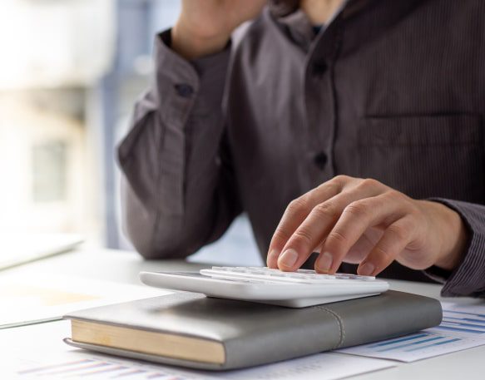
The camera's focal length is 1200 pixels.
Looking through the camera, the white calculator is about 750 mm away.
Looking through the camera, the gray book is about 725 mm away.
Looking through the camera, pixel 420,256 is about 924 mm away.
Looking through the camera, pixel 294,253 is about 834 mm away.
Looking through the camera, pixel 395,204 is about 879 mm away.
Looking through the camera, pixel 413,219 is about 881 mm away.
